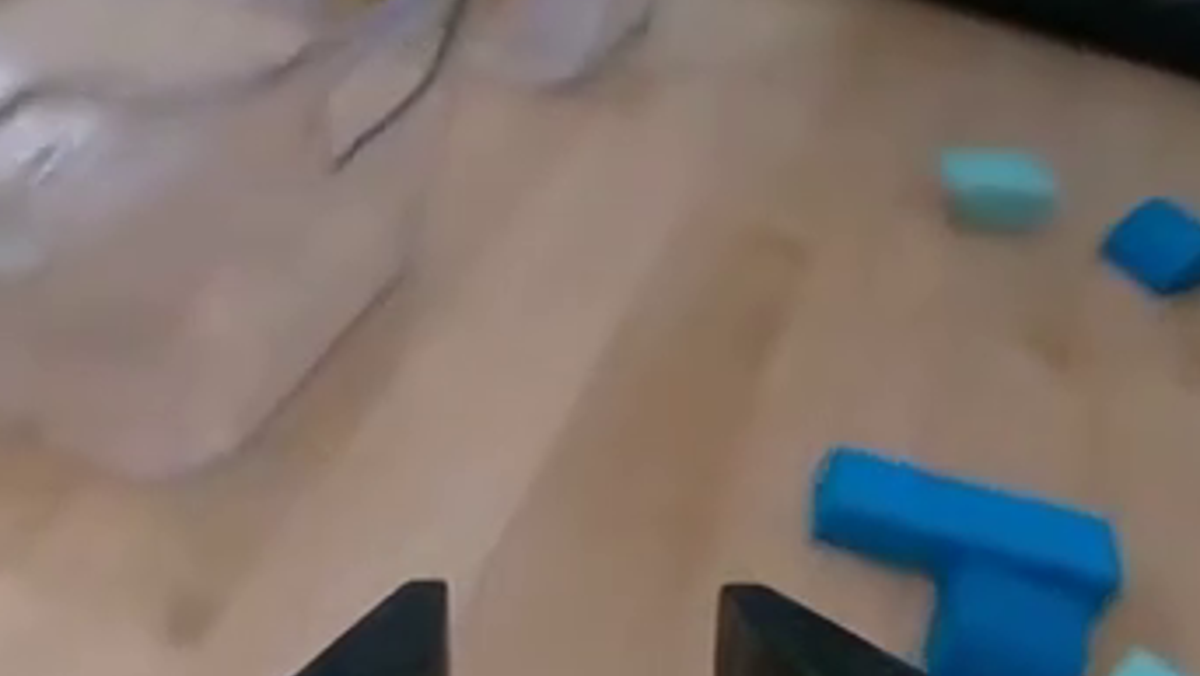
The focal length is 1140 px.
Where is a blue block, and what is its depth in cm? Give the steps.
Location: (911, 516)
Edge pixels: (815, 491), (1122, 575)
Apparent size = √((1122 − 815)² + (575 − 491)²) = 318 px
Physical size ≈ 7.6 cm
Depth = focal length × physical size / apparent size = 1140 × 7.6 / 318 = 27.2 cm
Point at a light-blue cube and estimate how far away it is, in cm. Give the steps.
Location: (998, 183)
Edge pixels: (944, 187), (1059, 193)
Apparent size = √((1059 − 944)² + (193 − 187)²) = 115 px
Physical size ≈ 4.3 cm
Depth = focal length × physical size / apparent size = 1140 × 4.3 / 115 = 42.6 cm
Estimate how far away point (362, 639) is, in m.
0.09
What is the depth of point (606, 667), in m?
0.25
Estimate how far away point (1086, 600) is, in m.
0.26
